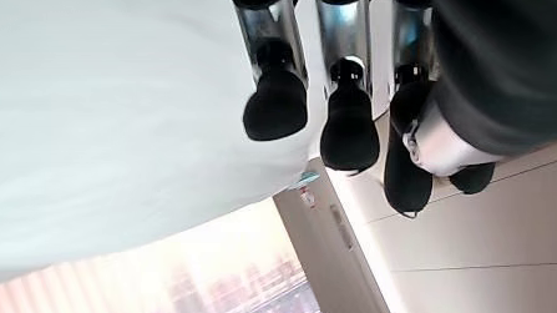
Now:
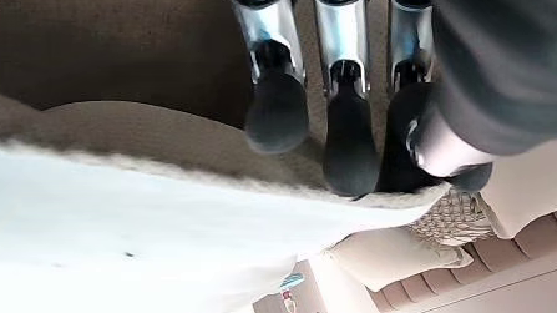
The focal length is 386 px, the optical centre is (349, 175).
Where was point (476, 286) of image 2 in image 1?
hidden
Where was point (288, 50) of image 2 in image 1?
on the gripper
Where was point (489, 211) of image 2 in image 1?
hidden
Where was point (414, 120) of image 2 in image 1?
on the gripper
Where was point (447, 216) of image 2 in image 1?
hidden
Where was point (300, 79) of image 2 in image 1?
on the gripper
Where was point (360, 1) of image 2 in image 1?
on the gripper
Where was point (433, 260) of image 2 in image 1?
hidden
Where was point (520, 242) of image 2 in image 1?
hidden
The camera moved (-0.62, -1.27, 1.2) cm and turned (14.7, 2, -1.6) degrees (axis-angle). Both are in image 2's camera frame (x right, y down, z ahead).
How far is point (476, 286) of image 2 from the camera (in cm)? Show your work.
Same point in image 1: hidden, so can't triangulate
Depth by eye: about 122.0 cm
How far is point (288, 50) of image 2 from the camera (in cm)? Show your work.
Same point in image 1: it moves with the camera, so can't triangulate
Depth by eye: about 12.7 cm
